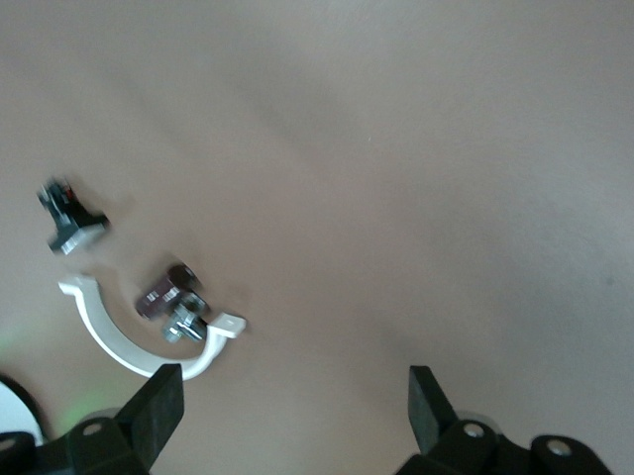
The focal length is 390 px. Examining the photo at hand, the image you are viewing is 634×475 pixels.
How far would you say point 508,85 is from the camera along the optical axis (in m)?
0.250

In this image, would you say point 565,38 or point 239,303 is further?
point 239,303

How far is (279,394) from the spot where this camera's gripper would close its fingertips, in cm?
25.7

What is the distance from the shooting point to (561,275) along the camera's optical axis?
28.5 cm

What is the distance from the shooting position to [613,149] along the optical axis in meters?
0.248

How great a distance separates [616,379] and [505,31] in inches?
10.95

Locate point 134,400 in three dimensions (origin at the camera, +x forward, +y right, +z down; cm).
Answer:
(12.1, -5.9, 5.0)

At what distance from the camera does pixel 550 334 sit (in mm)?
304

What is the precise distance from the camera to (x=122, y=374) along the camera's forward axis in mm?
452

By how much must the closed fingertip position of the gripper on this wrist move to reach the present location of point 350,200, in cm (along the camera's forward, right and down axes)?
(14.1, 3.4, -9.5)

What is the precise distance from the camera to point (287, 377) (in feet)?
1.275

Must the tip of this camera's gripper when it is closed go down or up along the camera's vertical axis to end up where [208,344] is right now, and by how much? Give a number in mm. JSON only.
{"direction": "down", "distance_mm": 37}

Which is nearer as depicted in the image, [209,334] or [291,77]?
[291,77]

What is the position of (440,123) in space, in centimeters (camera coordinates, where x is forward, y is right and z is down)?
(26.9, 8.4, -8.3)

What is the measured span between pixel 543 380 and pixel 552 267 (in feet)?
0.342

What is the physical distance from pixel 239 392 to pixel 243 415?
32 mm

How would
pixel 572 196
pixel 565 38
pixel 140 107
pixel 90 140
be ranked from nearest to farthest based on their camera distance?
1. pixel 565 38
2. pixel 572 196
3. pixel 140 107
4. pixel 90 140

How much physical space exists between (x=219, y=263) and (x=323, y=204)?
0.391 ft

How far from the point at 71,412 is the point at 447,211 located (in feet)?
1.763

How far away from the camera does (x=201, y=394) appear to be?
42.9cm

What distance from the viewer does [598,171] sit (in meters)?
0.255

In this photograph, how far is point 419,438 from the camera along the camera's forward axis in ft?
0.435

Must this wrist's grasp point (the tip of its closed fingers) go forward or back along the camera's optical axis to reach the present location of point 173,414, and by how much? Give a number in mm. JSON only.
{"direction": "back", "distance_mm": 21}

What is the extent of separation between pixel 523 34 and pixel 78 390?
0.592m

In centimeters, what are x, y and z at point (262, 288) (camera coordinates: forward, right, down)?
(35.7, -5.4, 4.3)

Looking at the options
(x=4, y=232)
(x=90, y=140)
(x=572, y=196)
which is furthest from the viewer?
(x=4, y=232)
